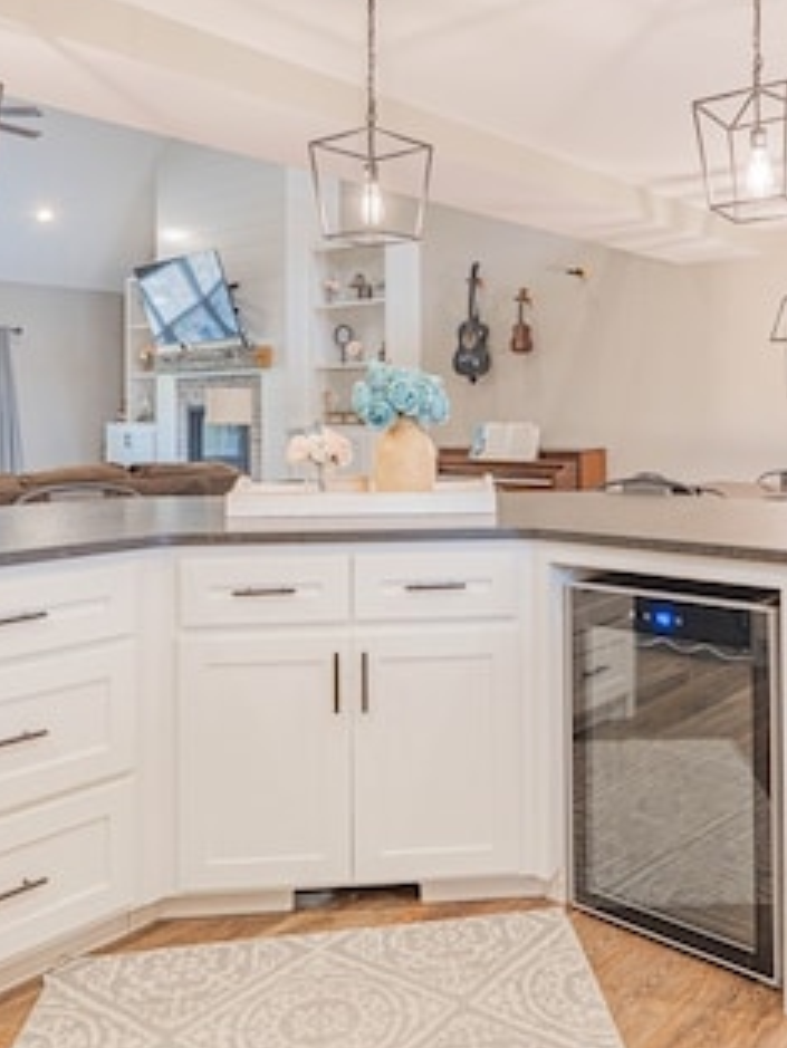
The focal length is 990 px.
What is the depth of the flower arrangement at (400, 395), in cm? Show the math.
Endpoints: (350, 398), (450, 398)
Physical span ≈ 26.0 cm
Apparent span = 450 - 350 = 100 px
Depth = focal length * physical span / apparent span = 990 * 26.0 / 100 = 257.4 cm
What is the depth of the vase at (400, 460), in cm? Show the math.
Endpoints: (404, 417), (404, 493)
Physical span ≈ 19.7 cm
Apparent span = 493 - 417 = 76 px
Depth = focal length * physical span / apparent span = 990 * 19.7 / 76 = 256.6 cm
